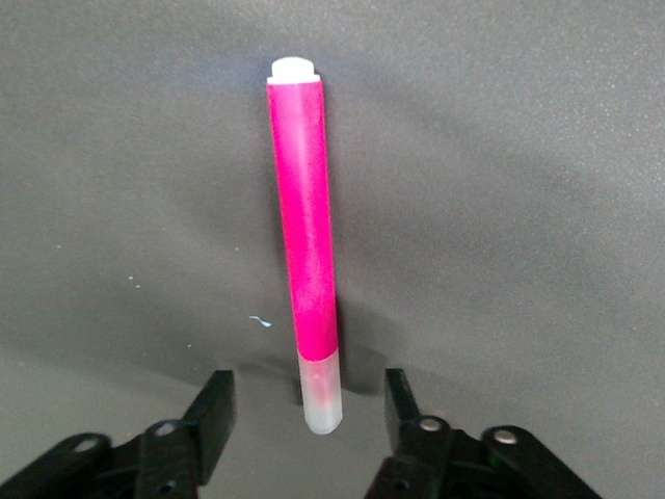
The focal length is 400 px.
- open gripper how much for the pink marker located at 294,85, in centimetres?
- Roughly 1.5 centimetres.
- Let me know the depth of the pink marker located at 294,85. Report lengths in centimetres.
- Estimated at 10.8 centimetres.
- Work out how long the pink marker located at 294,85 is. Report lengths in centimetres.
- It's about 13.6 centimetres long.
